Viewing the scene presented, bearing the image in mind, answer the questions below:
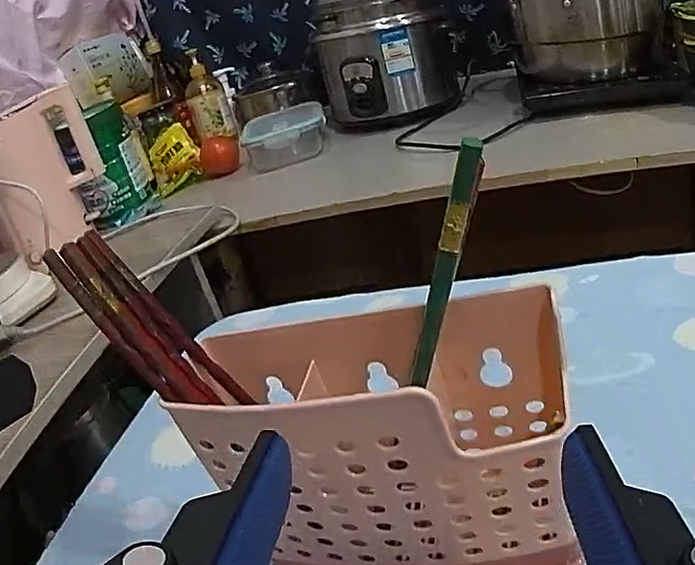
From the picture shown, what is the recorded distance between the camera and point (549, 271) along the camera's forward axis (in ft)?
1.76

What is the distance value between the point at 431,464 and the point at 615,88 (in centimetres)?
77.3

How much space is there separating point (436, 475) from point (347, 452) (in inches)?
1.56

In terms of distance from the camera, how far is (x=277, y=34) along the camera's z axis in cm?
127.7

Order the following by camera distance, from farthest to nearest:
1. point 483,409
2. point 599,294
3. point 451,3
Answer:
point 451,3 → point 599,294 → point 483,409

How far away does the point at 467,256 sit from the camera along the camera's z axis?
871mm

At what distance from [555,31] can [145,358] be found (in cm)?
79.0

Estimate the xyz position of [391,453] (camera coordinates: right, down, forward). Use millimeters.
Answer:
(18, 72, 241)

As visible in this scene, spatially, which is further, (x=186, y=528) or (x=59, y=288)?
(x=59, y=288)

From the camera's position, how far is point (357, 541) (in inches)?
11.20

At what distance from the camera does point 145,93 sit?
1.29m

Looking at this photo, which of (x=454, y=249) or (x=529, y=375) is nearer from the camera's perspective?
(x=454, y=249)

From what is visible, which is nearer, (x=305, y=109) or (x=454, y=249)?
(x=454, y=249)

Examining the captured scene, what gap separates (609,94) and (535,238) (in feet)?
0.85

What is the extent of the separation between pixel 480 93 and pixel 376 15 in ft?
0.95

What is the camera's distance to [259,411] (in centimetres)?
24.3

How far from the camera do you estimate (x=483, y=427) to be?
30.1 centimetres

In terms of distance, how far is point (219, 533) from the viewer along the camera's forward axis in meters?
0.09

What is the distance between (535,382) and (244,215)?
2.052 ft

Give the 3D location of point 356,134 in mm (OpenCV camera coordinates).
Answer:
(12, -270, 1063)

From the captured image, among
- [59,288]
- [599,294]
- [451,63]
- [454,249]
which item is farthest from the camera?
[451,63]

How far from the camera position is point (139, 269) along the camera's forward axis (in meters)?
0.69

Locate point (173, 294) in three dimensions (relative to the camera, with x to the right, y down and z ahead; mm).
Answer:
(-250, 17, 827)
